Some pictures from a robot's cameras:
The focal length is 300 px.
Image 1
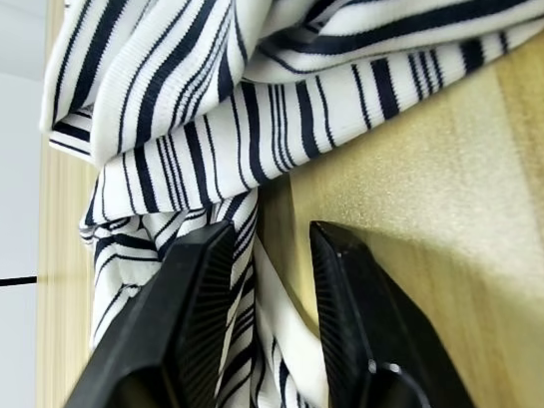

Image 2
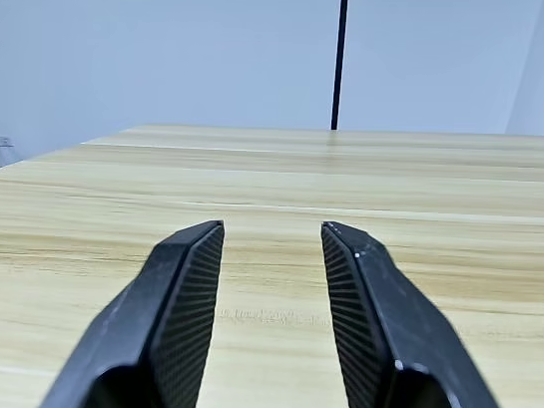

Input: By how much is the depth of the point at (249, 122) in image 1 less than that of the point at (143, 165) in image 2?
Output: 346 millimeters
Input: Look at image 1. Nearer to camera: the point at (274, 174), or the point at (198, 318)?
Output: the point at (198, 318)
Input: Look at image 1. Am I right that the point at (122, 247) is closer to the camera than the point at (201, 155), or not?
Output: no
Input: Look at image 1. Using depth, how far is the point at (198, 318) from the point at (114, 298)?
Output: about 75 millimeters
